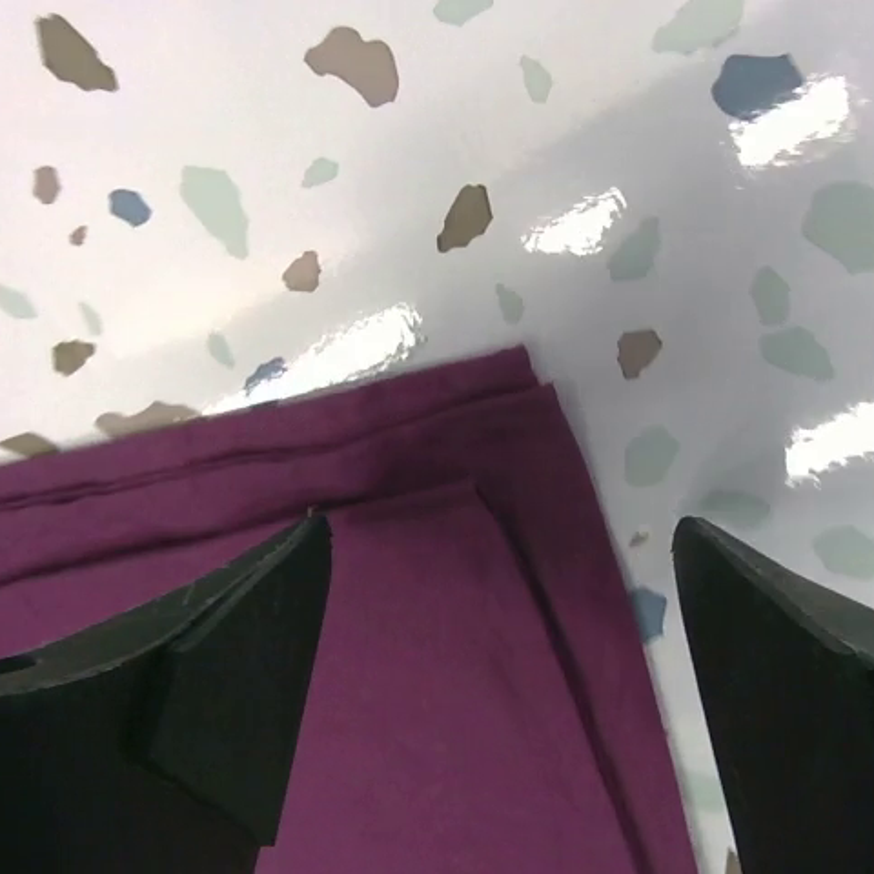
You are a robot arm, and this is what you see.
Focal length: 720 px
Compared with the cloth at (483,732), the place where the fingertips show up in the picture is higher.
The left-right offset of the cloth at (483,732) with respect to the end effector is 5mm to the left.
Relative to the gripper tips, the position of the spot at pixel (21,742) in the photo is lower.
